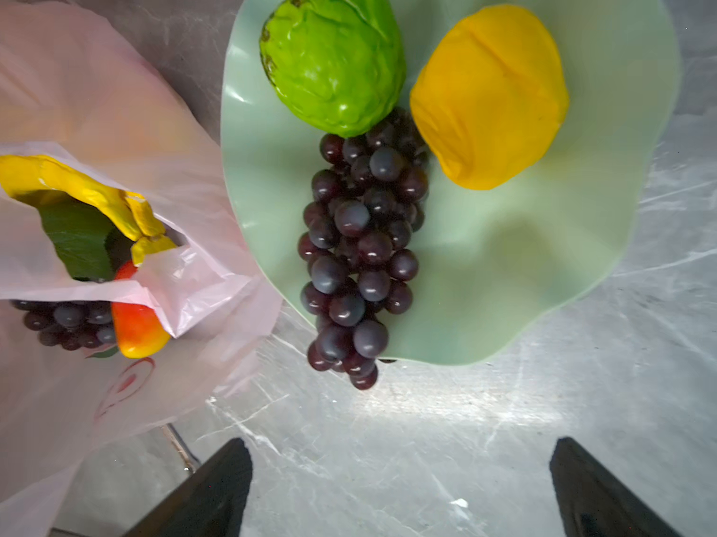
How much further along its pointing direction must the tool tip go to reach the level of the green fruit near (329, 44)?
That'd be 10.6 cm.
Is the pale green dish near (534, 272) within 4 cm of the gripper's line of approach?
no
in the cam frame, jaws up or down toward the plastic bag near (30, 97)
It has to go up to point at the plastic bag near (30, 97).
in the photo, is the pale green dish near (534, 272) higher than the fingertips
Yes.
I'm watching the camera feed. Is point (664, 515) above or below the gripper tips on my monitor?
In the picture, point (664, 515) is below the gripper tips.
